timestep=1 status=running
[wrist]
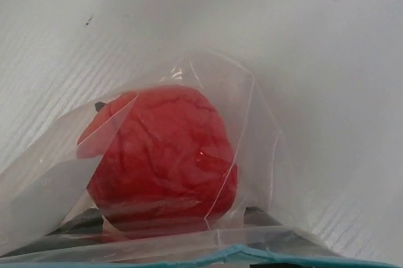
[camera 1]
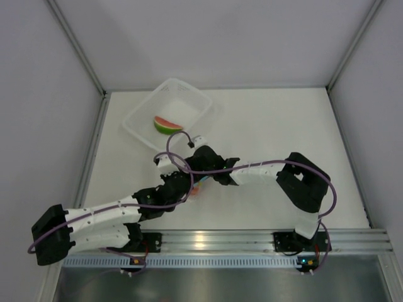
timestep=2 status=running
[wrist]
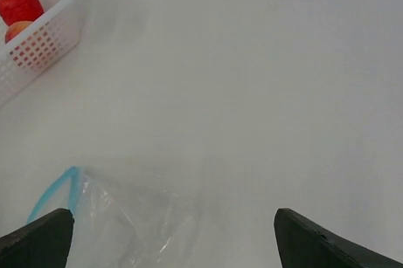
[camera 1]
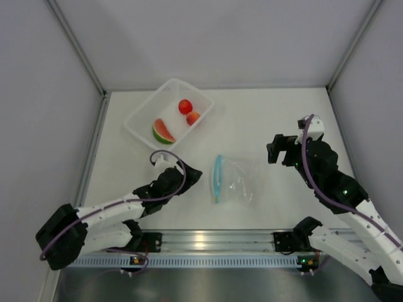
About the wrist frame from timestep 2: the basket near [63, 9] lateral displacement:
left 14.9 cm
